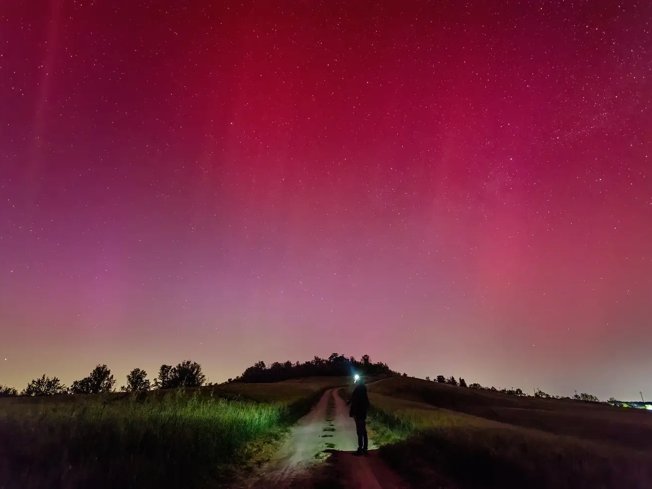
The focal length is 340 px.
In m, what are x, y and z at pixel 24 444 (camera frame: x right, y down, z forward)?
(-5.15, 3.47, 5.65)

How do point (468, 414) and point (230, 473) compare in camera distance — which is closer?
point (230, 473)

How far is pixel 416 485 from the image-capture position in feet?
28.9

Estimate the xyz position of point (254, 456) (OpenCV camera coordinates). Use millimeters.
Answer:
(-2552, 7652, 11882)

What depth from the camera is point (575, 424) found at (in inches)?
1199

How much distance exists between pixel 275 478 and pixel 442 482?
4.51 m

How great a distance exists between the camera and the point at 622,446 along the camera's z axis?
19.5m

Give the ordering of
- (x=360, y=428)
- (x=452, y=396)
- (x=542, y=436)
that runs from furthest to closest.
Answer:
(x=452, y=396), (x=542, y=436), (x=360, y=428)

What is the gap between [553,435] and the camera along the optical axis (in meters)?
19.0

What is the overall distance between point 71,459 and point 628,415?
51.7 m

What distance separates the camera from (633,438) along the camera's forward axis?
24.4 m

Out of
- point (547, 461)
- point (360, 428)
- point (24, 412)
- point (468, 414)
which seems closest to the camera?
point (24, 412)

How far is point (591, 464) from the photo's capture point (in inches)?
362

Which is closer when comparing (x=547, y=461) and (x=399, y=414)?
(x=547, y=461)

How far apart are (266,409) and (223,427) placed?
9112 millimetres

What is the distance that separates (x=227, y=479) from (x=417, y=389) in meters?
64.6

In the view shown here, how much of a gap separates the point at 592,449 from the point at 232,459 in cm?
1237

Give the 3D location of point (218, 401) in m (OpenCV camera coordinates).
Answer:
(-5.81, 8.62, 18.02)

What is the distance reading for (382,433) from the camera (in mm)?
18407

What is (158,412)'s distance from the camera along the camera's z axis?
10684 mm

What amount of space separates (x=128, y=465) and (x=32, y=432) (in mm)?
1862

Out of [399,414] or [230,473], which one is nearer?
[230,473]

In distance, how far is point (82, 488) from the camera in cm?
569
